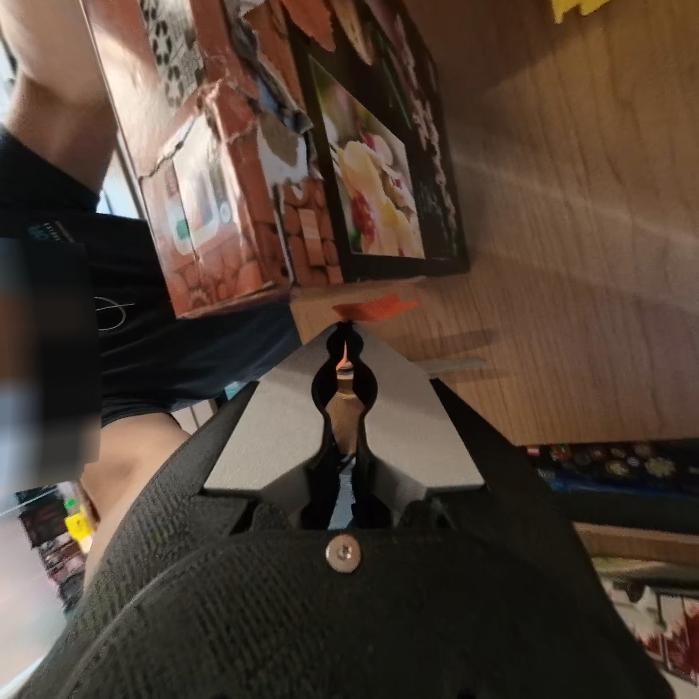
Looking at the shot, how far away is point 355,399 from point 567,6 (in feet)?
1.259

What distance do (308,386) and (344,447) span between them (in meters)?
0.357

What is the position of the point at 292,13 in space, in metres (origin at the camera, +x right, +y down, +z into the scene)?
(-0.017, -0.101, 0.088)

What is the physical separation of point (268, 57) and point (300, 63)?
1.6cm

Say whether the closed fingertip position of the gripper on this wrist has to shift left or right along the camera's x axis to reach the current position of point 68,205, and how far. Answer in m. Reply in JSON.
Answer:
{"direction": "left", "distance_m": 0.398}

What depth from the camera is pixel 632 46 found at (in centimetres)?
20.7

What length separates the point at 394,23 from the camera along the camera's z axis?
17.3cm

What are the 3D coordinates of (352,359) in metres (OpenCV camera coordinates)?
(0.001, 0.004, 0.125)

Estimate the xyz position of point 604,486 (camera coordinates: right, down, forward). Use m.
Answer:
(0.479, 0.257, 0.551)

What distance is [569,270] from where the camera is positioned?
25.3 centimetres

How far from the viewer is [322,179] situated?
93 millimetres

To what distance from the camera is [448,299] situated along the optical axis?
0.309 metres

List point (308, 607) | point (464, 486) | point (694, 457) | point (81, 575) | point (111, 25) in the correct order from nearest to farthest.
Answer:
point (308, 607), point (464, 486), point (111, 25), point (694, 457), point (81, 575)

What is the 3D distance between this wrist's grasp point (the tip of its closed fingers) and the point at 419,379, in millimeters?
66

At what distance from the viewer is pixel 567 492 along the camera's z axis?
339mm

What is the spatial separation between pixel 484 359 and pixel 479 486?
261mm

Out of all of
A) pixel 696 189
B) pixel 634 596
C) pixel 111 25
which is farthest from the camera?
pixel 634 596

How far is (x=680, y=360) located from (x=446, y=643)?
315 millimetres

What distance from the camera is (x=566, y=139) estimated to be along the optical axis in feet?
0.772

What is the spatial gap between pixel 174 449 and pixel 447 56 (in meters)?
0.489

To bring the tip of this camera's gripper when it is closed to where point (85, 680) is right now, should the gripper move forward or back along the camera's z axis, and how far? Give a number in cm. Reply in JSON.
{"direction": "back", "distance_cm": 11.5}

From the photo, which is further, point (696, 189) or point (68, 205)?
point (68, 205)

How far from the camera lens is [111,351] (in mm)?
401

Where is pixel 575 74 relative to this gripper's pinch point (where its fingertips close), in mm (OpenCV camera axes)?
(174, -197, 71)

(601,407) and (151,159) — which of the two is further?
(601,407)

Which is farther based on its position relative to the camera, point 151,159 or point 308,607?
point 151,159

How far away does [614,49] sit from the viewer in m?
0.211
